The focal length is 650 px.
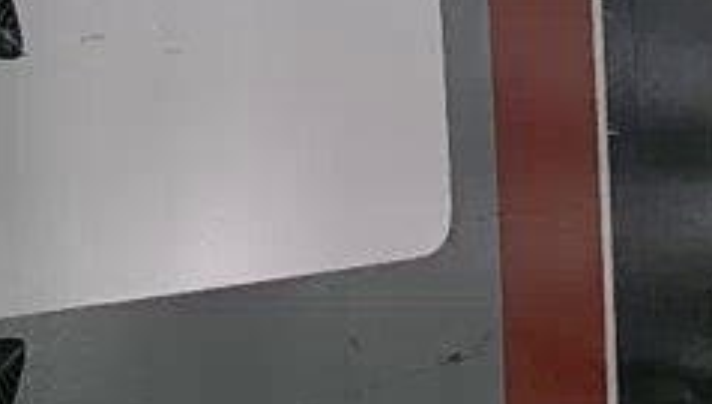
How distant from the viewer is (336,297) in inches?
63.84

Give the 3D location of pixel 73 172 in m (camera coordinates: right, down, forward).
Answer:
(-0.142, -0.015, 0.311)

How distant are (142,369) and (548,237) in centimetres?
171.4

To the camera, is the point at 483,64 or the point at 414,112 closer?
the point at 414,112

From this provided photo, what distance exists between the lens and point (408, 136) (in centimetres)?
51.8

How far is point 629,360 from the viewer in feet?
9.98

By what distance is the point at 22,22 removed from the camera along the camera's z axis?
29.3 cm

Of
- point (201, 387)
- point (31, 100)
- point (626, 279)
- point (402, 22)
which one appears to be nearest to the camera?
point (31, 100)

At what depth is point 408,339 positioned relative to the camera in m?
1.84

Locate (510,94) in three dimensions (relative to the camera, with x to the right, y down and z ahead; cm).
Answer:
(51.8, -37.0, 231.4)

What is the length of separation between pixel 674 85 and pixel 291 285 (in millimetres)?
2902

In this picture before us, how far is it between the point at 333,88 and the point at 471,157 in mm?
1699

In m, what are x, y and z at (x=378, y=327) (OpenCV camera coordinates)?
(0.053, 0.332, 1.742)

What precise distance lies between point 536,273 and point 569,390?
521mm

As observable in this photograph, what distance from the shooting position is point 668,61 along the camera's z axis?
11.697ft

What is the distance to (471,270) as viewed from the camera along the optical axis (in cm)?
209.6

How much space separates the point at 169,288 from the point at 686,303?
3795 mm

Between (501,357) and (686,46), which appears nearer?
(501,357)

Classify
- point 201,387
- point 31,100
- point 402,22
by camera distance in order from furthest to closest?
point 201,387 → point 402,22 → point 31,100

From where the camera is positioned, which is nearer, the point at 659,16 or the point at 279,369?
the point at 279,369

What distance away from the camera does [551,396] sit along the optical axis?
2.48 metres

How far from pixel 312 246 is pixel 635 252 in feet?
9.86

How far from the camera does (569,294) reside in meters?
2.62
